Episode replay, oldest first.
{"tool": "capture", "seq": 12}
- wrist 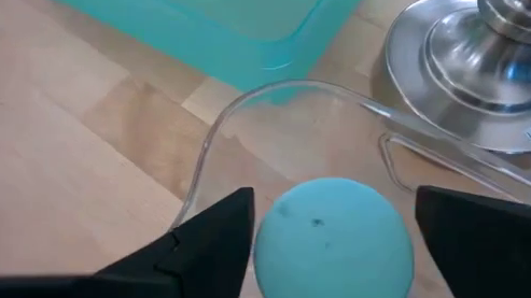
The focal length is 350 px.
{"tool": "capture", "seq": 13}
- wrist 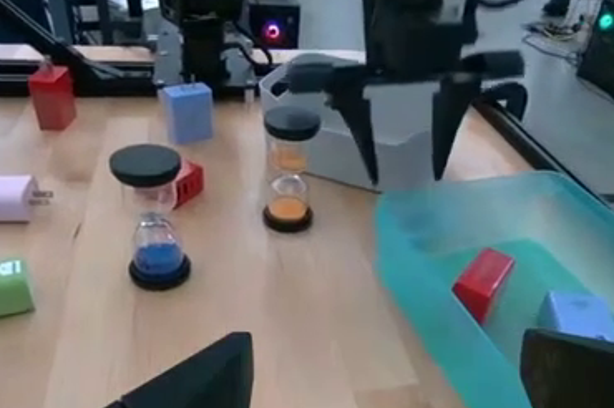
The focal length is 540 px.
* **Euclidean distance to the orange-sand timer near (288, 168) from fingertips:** 35.8 centimetres.
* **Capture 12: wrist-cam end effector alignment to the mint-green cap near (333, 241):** Left: 0.3 centimetres, down: 0.1 centimetres.
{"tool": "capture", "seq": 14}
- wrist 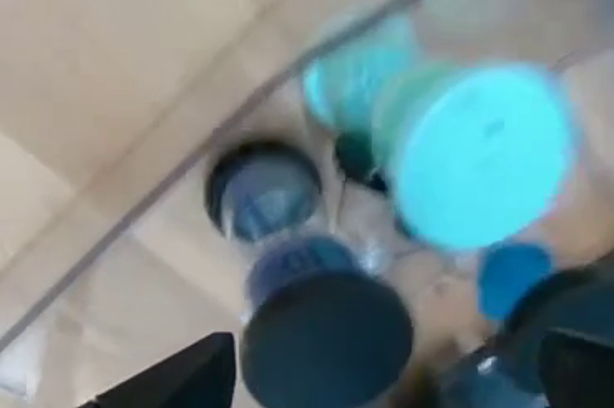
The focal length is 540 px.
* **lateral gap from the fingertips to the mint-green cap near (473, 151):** Right: 1.8 centimetres.
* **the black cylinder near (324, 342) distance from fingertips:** 3.2 centimetres.
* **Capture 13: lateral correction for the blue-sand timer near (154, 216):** Left: 14.5 centimetres.
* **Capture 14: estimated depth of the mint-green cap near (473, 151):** 11.9 centimetres.
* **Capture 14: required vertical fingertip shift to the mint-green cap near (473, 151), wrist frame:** Up: 3.7 centimetres.
